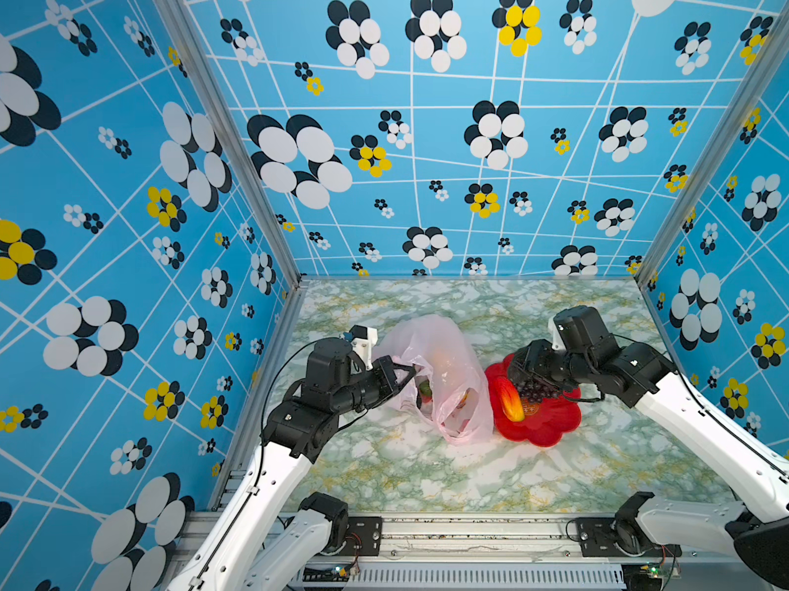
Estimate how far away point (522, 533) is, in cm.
76.9
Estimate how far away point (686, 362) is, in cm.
106.0
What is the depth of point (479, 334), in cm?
108.7
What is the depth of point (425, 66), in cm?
80.3
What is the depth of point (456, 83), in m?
0.82
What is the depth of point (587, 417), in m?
0.91
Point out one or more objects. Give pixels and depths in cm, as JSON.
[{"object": "aluminium front rail frame", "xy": [419, 552], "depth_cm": 74.0}]
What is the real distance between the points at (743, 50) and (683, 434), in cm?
82.8
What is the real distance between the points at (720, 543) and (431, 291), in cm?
90.0
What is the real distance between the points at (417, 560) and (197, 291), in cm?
74.2
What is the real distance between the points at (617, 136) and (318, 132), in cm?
74.4
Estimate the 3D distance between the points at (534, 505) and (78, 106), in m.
1.08
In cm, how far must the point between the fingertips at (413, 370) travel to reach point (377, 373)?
10.3
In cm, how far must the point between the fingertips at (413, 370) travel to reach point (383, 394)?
10.4
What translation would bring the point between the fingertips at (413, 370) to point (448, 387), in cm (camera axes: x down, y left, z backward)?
5.6, -6.8, -10.5
